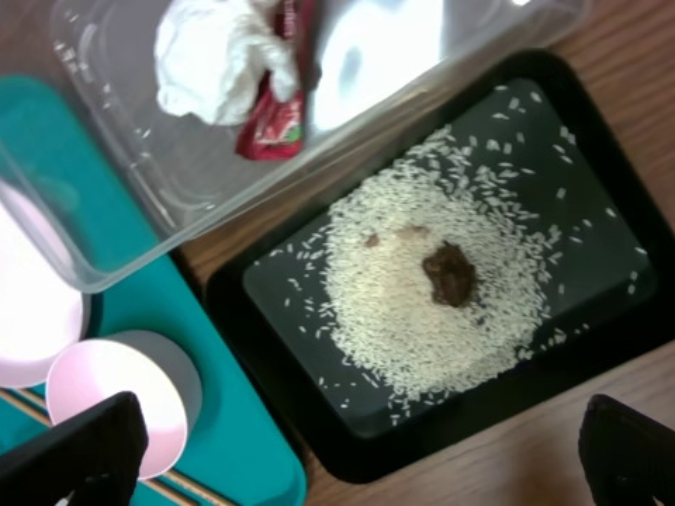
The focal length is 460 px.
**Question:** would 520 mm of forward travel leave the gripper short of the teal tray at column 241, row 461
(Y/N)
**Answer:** N.

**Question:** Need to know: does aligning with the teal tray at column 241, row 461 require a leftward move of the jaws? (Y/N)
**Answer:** Y.

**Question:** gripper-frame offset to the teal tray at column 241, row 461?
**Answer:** Left: 105 mm / down: 259 mm / forward: 210 mm.

